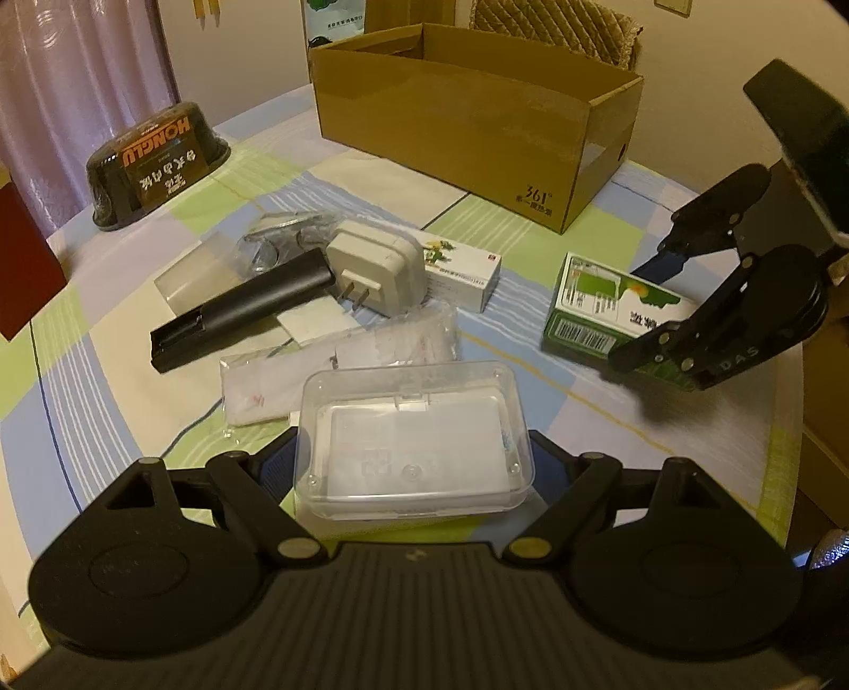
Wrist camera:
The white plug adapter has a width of 7 centimeters.
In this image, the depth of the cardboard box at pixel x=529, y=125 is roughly 28 centimeters.
